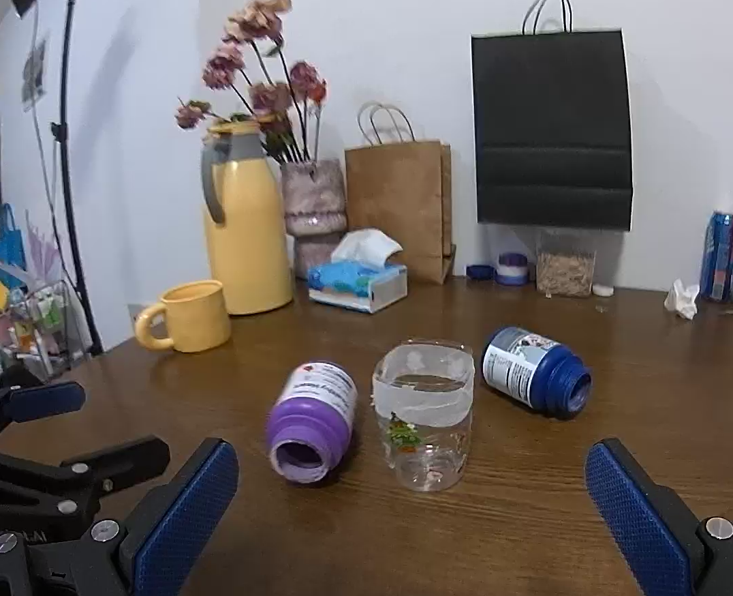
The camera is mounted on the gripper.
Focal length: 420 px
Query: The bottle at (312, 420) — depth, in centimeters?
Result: 28
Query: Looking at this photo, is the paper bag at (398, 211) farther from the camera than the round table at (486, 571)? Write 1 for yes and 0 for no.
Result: 1
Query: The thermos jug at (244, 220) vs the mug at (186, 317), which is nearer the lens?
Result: mug
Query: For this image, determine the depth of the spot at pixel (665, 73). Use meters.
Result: 0.52
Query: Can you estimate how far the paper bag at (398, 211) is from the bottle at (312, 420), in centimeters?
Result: 56
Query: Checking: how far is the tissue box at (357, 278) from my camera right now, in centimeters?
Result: 63
